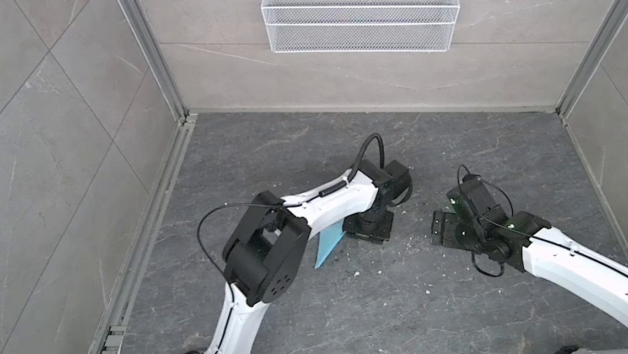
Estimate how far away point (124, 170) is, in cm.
99.6
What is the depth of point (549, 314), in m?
0.852
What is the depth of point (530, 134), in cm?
118.3
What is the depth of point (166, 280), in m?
0.903
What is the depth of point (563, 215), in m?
1.011
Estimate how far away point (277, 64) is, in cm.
114.6
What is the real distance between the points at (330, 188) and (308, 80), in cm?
64.4
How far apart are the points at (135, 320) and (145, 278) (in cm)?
9.0
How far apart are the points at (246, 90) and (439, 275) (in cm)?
75.7
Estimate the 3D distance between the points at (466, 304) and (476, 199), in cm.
32.9
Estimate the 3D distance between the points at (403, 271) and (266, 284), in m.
0.462
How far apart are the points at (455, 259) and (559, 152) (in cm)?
47.8
